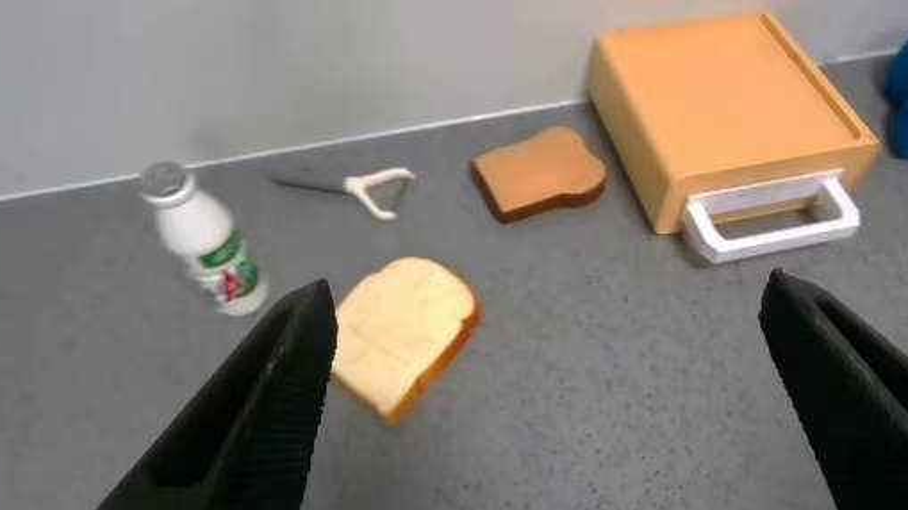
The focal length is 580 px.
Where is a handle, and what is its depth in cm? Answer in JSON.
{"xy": [821, 186], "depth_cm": 52.0}
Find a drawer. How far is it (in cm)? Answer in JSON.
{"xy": [725, 115], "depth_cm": 52.4}
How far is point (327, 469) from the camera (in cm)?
43.0
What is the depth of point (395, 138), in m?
0.61
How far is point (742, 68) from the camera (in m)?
0.56
